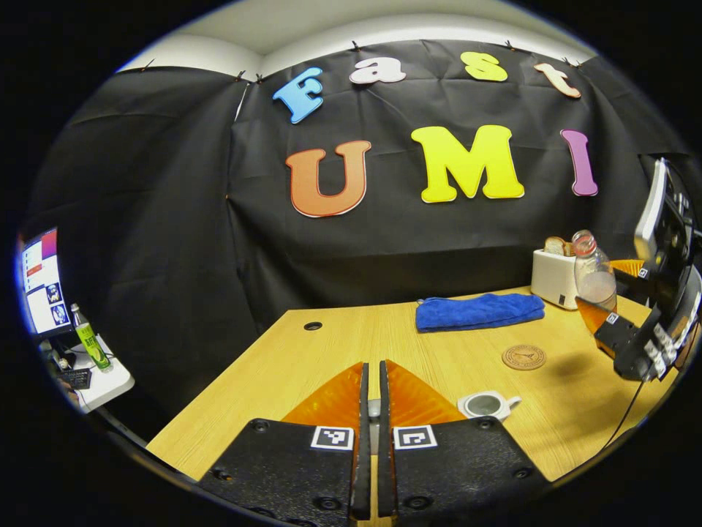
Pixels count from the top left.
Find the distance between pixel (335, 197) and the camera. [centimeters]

approx. 71.3 cm

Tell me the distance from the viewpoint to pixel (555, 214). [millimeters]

approx. 520 mm

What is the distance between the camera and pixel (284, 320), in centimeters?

approx. 66.7 cm

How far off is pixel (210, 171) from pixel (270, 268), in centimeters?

approx. 48.8 cm

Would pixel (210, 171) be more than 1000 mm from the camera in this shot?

no

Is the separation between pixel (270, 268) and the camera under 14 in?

no

